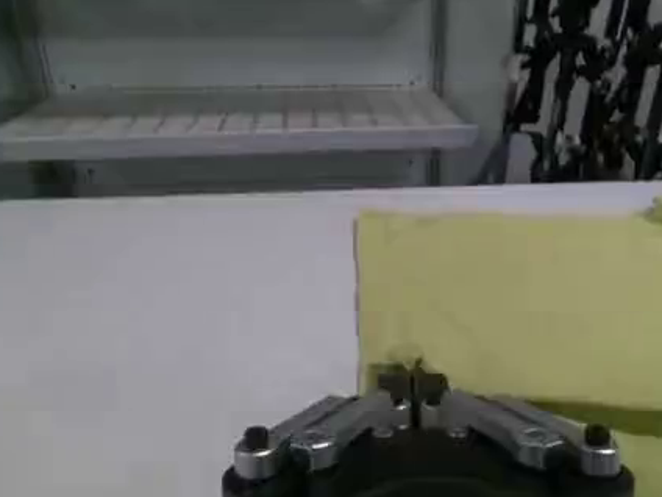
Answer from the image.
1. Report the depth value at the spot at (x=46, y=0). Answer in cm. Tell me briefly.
Estimated at 116.0 centimetres.
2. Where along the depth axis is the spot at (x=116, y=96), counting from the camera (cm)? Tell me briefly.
Looks like 119.3 centimetres.
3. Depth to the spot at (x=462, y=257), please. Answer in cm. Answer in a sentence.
It's about 39.0 centimetres away.
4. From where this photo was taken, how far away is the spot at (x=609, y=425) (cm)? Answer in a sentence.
That's 23.7 centimetres.
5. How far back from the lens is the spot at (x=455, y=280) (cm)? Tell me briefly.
About 36.1 centimetres.
